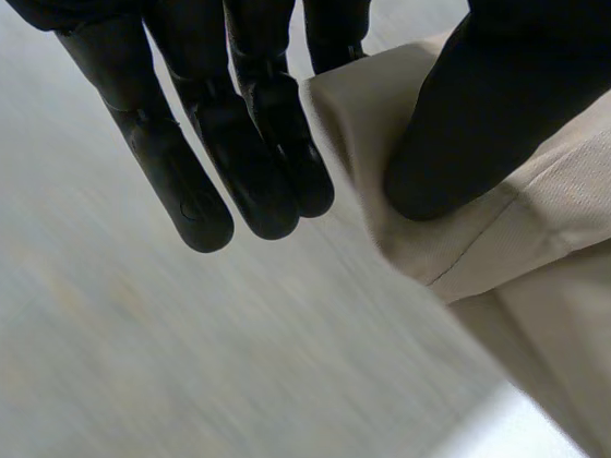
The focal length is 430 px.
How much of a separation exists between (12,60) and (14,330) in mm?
336

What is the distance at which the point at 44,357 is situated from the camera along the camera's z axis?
48.6 cm

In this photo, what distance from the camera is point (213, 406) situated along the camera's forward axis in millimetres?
502

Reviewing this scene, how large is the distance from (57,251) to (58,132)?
150mm

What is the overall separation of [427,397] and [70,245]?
48.3 centimetres

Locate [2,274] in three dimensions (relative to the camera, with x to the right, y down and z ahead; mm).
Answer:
(-347, 52, 498)

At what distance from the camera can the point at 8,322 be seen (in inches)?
19.21

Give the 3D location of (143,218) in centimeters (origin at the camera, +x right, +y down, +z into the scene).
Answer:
(-20.0, -1.3, 53.7)

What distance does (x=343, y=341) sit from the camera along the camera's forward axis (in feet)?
1.783

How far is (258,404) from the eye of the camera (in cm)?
51.1

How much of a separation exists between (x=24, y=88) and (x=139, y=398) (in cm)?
40.7

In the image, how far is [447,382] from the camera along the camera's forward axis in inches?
21.80

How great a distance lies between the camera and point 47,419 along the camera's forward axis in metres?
0.473

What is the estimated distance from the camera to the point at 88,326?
500mm
